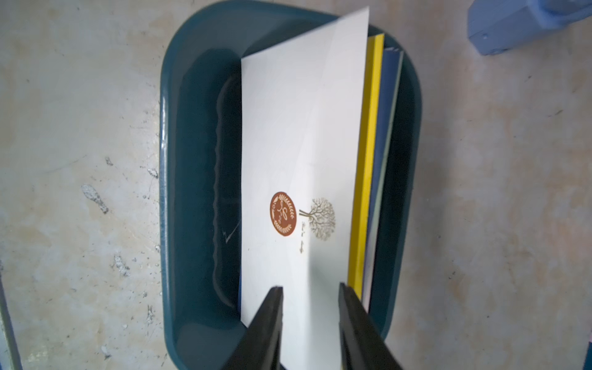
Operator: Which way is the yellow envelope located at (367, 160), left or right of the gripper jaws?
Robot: right
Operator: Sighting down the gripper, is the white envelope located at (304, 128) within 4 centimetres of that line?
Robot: no
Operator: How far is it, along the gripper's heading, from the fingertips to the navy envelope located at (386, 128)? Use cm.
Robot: 4.3 centimetres
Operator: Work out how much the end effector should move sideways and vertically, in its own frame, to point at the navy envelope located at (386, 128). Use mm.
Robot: 41 millimetres right, then 63 millimetres up
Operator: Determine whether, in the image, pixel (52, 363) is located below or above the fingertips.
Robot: below
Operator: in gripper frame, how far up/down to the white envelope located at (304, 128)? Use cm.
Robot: 5.9 centimetres up
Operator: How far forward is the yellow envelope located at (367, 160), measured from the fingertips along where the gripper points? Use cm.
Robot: 3.3 centimetres
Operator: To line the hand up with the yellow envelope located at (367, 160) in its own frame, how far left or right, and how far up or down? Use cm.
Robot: 3.1 centimetres right, then 5.0 centimetres up
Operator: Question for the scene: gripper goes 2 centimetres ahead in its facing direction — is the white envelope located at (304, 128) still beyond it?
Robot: yes
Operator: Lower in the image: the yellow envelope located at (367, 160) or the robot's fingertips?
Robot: the robot's fingertips
